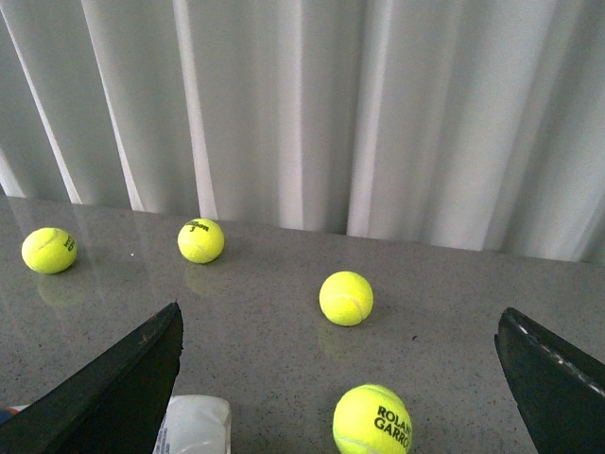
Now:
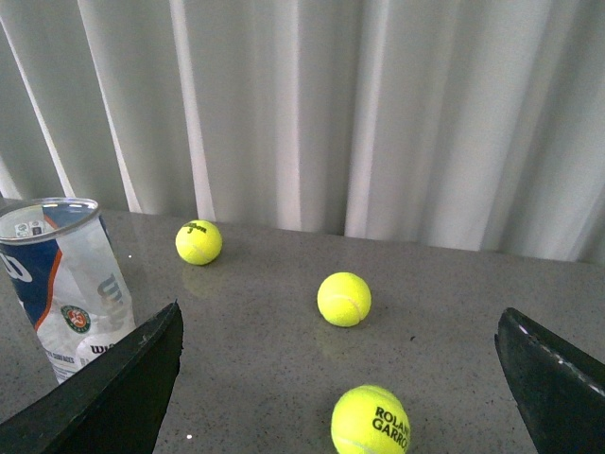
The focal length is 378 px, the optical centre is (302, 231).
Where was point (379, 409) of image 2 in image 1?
[381, 408]
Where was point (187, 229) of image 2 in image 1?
[189, 227]
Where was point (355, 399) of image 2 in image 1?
[357, 398]
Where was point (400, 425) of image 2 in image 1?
[402, 424]
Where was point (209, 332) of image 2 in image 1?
[211, 330]
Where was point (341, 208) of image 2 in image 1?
[343, 207]
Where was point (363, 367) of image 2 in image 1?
[365, 366]
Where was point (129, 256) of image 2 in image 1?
[132, 254]
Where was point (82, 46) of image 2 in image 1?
[85, 44]
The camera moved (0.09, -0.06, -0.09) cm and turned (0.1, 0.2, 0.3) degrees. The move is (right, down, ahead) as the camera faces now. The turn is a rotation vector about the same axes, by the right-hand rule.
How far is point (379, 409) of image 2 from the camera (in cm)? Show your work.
Match in image 1: (381, 408)
Lens distortion: small
With the camera's turn undone = (381, 408) rotated by (-0.1, -0.2, -0.3) degrees = (381, 408)
Shift in x = 381 − 379 = 2 px, too small to triangulate
Depth by eye ≈ 30.0 cm
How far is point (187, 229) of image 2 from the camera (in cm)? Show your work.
Match in image 1: (189, 227)
Lens distortion: small
With the camera's turn undone = (189, 227) rotated by (-0.1, -0.2, -0.3) degrees = (188, 228)
Shift in x = 188 − 187 = 1 px, too small to triangulate
Depth by eye ≈ 56.0 cm
